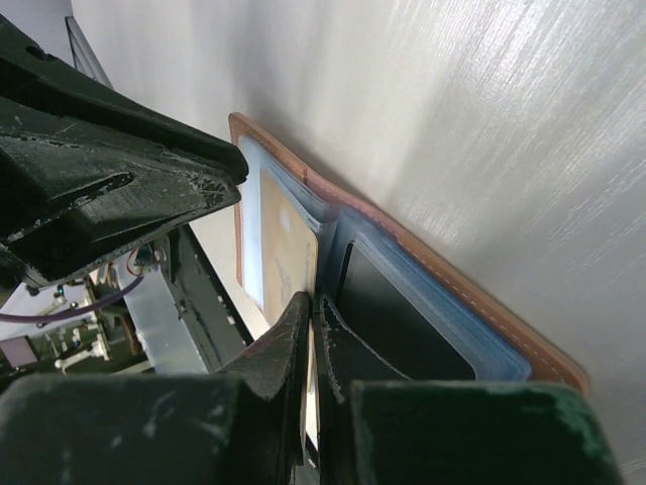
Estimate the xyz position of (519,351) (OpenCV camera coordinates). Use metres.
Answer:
(0.045, 0.024, 0.091)

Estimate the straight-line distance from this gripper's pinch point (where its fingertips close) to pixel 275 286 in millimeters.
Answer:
31

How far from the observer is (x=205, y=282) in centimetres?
30.7

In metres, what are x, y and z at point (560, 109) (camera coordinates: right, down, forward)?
(0.045, -0.026, 0.074)

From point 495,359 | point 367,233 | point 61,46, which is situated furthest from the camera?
point 61,46

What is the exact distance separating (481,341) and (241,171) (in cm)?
10.4

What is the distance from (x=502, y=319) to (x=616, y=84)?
0.05 meters

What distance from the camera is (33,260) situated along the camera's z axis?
0.472 ft

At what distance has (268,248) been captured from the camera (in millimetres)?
170

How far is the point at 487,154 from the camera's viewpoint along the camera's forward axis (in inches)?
3.48

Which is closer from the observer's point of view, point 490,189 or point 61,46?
point 490,189

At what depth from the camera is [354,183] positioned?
0.13 metres

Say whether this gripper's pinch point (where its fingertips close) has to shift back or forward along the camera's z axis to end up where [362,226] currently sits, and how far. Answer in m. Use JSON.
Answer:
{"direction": "back", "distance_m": 0.029}

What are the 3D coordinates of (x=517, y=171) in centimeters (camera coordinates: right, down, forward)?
(4.1, -1.6, 8.4)

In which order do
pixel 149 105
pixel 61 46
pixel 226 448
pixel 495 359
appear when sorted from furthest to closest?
pixel 61 46 → pixel 149 105 → pixel 495 359 → pixel 226 448

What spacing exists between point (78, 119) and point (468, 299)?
0.13 metres

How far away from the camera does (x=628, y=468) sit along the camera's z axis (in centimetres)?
8.1

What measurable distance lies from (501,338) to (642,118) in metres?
0.05

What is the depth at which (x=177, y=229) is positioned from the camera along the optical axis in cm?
33.4

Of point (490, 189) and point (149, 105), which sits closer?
point (490, 189)

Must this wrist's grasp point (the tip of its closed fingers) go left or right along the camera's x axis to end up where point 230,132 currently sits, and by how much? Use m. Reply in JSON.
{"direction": "left", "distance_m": 0.039}

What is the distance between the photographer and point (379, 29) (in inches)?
4.08

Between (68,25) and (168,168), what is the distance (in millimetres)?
548

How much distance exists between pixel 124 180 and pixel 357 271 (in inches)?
3.36

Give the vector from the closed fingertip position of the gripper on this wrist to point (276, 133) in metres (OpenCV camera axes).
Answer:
(-0.015, -0.066, 0.013)

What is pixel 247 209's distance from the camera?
7.06 inches

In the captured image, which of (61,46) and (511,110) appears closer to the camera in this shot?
(511,110)
